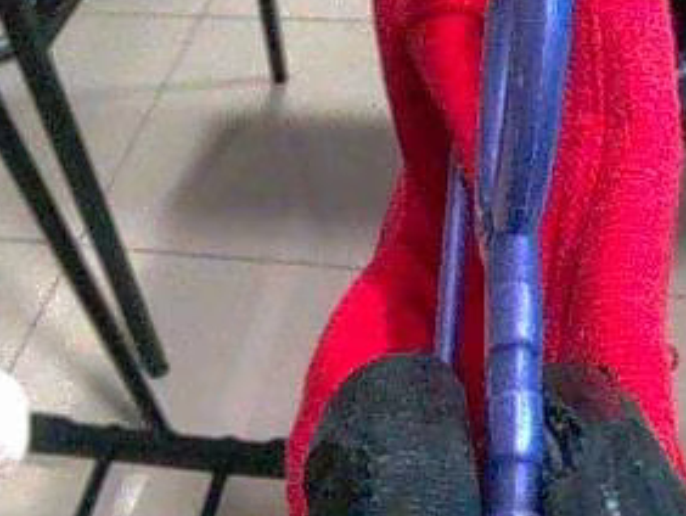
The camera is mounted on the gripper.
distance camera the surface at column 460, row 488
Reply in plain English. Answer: 0.069 metres, roughly.
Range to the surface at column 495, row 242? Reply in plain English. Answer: That's 0.089 metres.
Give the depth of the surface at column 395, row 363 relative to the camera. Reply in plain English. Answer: Its depth is about 0.084 metres.
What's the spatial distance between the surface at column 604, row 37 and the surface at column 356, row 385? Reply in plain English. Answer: Close to 0.070 metres.
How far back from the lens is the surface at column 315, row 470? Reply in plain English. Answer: Roughly 0.077 metres from the viewpoint.
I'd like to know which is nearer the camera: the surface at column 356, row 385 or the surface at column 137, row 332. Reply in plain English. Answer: the surface at column 356, row 385
